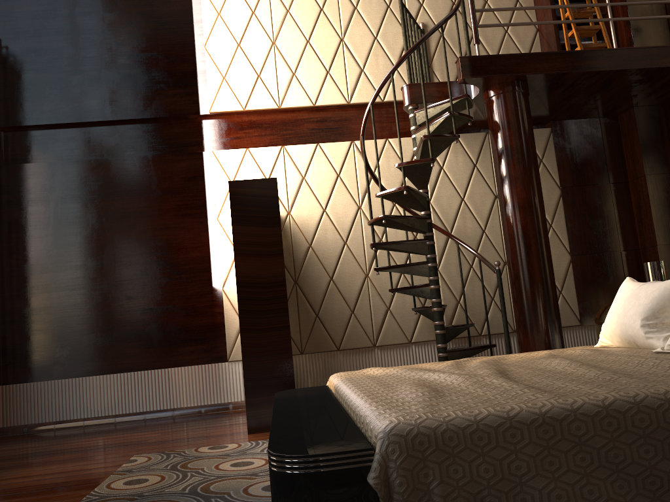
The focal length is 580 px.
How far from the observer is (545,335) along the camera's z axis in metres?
3.97

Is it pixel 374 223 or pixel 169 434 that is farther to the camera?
pixel 374 223

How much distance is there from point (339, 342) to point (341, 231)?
3.06 feet

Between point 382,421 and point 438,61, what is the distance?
4448 mm

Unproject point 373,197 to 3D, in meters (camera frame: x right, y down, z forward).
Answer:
(0.33, -0.46, 4.96)

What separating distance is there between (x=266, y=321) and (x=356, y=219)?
1662 millimetres

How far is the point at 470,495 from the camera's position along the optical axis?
1.24m

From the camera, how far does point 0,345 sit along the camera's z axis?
4570 mm

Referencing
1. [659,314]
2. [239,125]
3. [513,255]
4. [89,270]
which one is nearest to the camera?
[659,314]

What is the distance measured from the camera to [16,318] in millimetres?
4606

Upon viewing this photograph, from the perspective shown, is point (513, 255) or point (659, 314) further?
point (513, 255)

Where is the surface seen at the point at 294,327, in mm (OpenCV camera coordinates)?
(-330, 631, 4759)

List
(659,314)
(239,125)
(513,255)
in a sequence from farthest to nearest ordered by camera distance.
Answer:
(239,125) > (513,255) > (659,314)

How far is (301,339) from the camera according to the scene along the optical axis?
4.75 meters

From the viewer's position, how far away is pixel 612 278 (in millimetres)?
5047

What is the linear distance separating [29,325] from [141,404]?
3.59ft

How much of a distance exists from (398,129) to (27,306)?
3.22 metres

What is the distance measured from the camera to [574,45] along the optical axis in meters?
5.09

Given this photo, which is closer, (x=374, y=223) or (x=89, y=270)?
(x=374, y=223)

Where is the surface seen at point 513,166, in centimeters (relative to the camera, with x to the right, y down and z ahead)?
(127, -60, 413)

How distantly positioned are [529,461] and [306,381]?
3.59 metres

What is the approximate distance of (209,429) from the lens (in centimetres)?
379

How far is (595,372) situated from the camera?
166 centimetres
